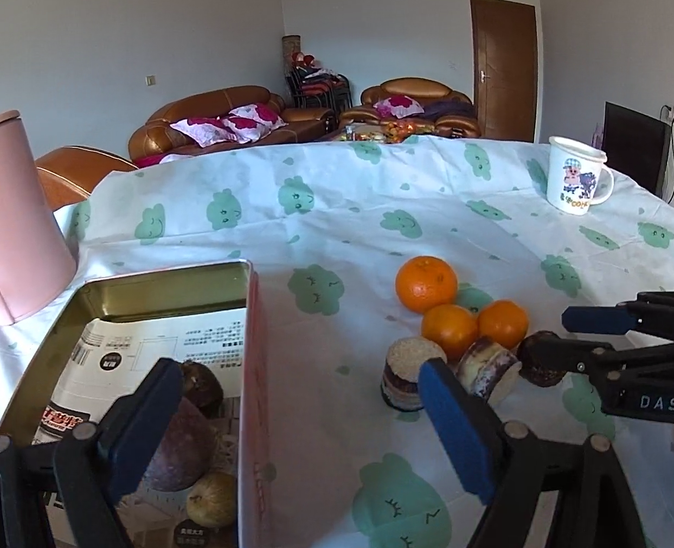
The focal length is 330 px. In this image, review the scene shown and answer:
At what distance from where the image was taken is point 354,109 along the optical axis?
339.6 centimetres

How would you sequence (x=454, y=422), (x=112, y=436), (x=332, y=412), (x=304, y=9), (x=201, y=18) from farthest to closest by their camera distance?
(x=304, y=9)
(x=201, y=18)
(x=332, y=412)
(x=454, y=422)
(x=112, y=436)

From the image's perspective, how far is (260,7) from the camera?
3163mm

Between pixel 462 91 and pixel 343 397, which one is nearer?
pixel 343 397

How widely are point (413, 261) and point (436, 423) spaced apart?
160 mm

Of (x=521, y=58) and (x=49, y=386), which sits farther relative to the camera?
(x=521, y=58)

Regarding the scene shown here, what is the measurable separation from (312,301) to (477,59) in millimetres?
4520

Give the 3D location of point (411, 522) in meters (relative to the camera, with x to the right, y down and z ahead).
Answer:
(0.038, 0.114, 0.119)

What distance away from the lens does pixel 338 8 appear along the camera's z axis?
3393mm

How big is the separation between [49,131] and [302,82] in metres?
3.068

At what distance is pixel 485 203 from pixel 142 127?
2.723m

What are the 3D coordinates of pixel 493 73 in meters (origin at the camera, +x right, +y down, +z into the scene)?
(2.104, -2.544, 3.366)

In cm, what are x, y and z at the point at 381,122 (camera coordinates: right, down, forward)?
(48.6, -154.6, 314.0)

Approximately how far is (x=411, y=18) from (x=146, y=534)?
475.2cm

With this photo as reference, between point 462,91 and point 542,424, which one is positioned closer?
point 542,424

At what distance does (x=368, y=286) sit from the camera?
0.268 meters

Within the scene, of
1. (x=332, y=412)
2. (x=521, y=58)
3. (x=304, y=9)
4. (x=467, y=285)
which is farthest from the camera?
(x=304, y=9)

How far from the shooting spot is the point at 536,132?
140.95 inches

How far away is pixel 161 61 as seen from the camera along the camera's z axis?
86.84 inches

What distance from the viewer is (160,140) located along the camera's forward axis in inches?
82.25

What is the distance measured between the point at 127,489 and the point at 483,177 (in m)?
0.520

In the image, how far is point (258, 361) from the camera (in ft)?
0.579

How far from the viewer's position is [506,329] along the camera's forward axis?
19.3 cm
